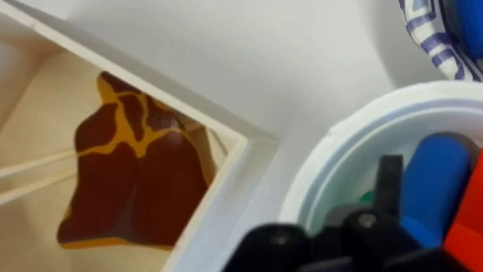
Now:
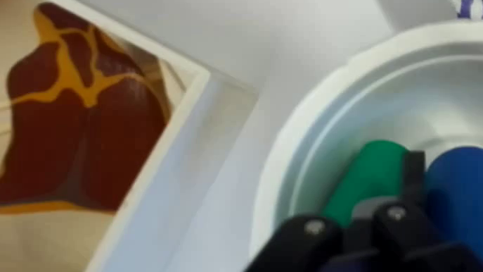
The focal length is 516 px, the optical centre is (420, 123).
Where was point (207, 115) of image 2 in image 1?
[242, 170]
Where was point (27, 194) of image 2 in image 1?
[89, 231]
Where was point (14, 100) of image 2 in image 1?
[79, 153]
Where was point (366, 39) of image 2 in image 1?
[372, 97]
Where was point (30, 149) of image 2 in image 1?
[92, 194]
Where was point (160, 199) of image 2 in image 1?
[201, 239]
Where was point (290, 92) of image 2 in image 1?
[306, 141]
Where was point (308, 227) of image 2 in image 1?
on the gripper
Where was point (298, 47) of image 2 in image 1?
[314, 102]
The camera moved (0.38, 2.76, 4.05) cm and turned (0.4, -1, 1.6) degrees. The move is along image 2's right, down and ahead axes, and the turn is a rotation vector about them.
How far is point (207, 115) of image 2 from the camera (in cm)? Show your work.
In image 1: (242, 170)
Lens distortion: small
With the camera's turn undone = (242, 170) rotated by (-0.4, 1, -1.6) degrees = (253, 178)
Disparity in y = 178 − 115 = 63 px
Pixels from centre = 178 − 123 = 55 px
Depth = (focal length × move down − pixels from centre × move ahead) ÷ disparity = (516 × 2.76 − 55 × 4.05) ÷ 63 = (1424.16 − 222.75) ÷ 63 = 1201.41 ÷ 63 = 19.1 cm
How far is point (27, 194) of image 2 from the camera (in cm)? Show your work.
In image 1: (89, 231)
Lens distortion: small
With the camera's turn undone = (89, 231) rotated by (-0.4, 1, -1.6) degrees = (104, 243)
Disparity in x = 104 − 27 = 77 px
Pixels from centre = 104 − 420 = -316 px
Depth = (focal length × move right − pixels from centre × move ahead) ÷ disparity = (516 × 0.38 − (-316) × 4.05) ÷ 77 = (196.08 − (-1279.8)) ÷ 77 = 1475.88 ÷ 77 = 19.2 cm
